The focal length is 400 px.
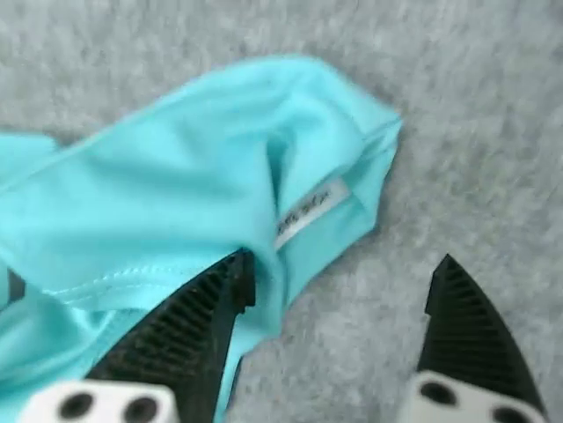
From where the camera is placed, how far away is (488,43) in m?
0.144

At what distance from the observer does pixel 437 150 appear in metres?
0.152

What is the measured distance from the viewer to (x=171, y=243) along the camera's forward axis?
0.143m

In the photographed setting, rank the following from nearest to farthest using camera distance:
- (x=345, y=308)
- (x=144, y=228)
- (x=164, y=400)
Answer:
(x=164, y=400)
(x=144, y=228)
(x=345, y=308)

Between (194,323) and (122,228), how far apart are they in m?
0.058

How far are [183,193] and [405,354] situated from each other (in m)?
0.113

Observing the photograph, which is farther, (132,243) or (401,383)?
(401,383)

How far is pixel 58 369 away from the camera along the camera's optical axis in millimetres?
154

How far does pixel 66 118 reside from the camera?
0.499ft

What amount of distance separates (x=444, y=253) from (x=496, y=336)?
0.236 ft

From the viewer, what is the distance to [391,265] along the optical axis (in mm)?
161

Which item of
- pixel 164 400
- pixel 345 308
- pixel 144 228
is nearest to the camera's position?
pixel 164 400

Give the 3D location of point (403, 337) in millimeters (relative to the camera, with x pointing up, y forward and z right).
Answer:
(-54, 166, 53)

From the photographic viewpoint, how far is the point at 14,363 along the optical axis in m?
0.154

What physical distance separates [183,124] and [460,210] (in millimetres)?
109

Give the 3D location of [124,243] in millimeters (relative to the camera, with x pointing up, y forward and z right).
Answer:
(-13, 143, -54)

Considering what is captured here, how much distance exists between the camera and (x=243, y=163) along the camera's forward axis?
13.8cm

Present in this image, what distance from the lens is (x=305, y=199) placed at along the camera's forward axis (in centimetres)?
13.8

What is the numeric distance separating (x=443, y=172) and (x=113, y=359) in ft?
0.420

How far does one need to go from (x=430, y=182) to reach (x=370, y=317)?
5.9cm

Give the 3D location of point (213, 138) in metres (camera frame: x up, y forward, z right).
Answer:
(0.023, 0.137, -0.022)

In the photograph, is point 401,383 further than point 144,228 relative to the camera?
Yes
